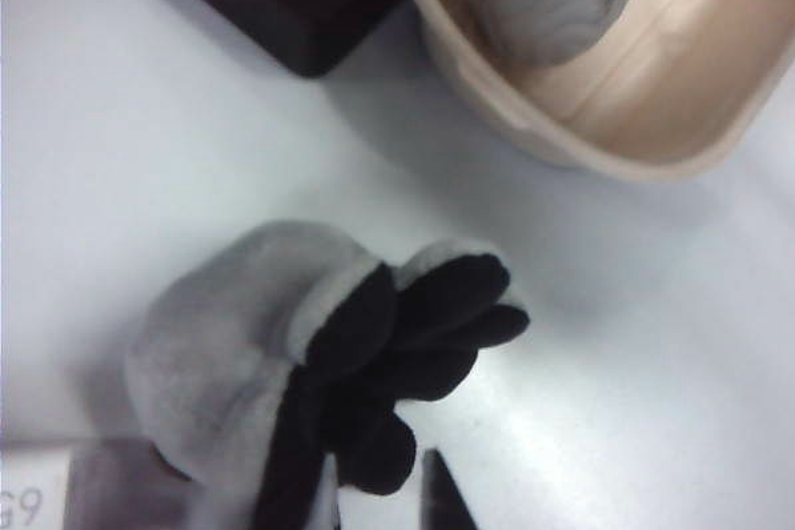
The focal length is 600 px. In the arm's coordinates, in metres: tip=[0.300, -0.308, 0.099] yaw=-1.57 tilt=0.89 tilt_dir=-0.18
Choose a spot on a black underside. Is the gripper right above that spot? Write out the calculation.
Black underside: pixel (398, 362)
Where the gripper would land: (357, 456)
Gap right in the picture: about 0.008 m
Gap up in the picture: about 0.019 m
Picture right, in the arm's axes = (cos(yaw), sin(yaw)) = (cos(-1.57), sin(-1.57)) = (0.001, -1.000)
Picture up, in the arm's axes = (-sin(yaw), cos(yaw)) = (1.000, 0.001)
Move = gap right * picture right + gap up * picture up = 0.008 * (0.001, -1.000) + 0.019 * (1.000, 0.001) = (0.019, -0.008) m
Target = tip + move = (0.300, -0.308) + (0.019, -0.008) = (0.319, -0.316) m
Length of the move = sqrt(0.019^2 + (-0.008)^2) = 0.021 m
Lined up (within 0.02 m)? 0.021 >= 0.02, so no
